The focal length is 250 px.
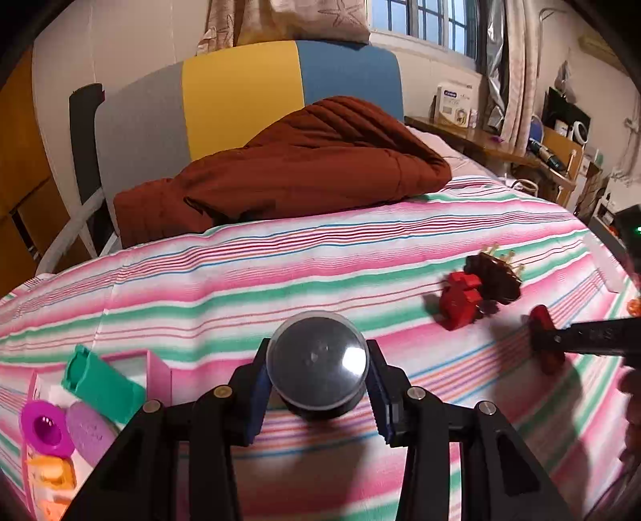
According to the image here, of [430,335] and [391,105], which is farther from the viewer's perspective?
[391,105]

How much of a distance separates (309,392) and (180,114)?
2.751 ft

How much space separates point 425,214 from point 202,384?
31.8 centimetres

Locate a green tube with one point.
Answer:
(102, 384)

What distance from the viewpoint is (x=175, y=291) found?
21.4 cm

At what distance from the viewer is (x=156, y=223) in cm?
27.3

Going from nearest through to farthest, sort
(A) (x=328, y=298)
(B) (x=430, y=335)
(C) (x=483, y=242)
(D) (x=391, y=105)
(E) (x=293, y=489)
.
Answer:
(E) (x=293, y=489) → (B) (x=430, y=335) → (A) (x=328, y=298) → (C) (x=483, y=242) → (D) (x=391, y=105)

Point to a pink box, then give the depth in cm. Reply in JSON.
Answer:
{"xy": [158, 372], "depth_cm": 13.2}

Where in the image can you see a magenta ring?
[42, 427]

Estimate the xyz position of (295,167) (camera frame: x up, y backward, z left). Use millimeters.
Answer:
(141, -286, 29)

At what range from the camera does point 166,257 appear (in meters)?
0.25

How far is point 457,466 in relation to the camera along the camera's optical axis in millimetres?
102

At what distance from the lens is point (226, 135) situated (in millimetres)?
627

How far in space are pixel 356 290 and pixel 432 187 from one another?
0.664 feet

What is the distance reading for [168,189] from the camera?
0.28m

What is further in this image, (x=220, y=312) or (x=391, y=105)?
(x=391, y=105)

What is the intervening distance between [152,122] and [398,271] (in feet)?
2.75

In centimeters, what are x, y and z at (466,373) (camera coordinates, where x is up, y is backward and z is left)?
(-7.1, -15.2, -11.3)

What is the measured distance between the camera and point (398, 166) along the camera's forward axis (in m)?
0.28

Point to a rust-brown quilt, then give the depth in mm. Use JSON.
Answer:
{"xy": [301, 164], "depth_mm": 287}

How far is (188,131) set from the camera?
1.915 feet
